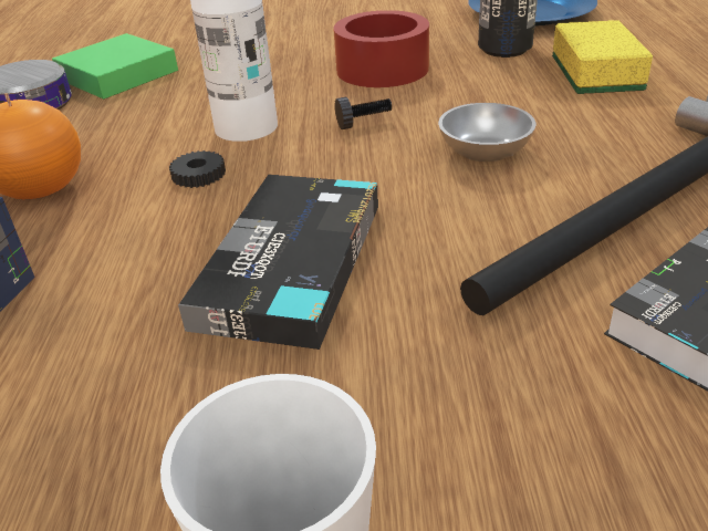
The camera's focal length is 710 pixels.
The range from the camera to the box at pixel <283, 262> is 46 cm.
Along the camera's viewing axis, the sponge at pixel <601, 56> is 67 cm out.
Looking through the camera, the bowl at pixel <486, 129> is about 63 cm away.
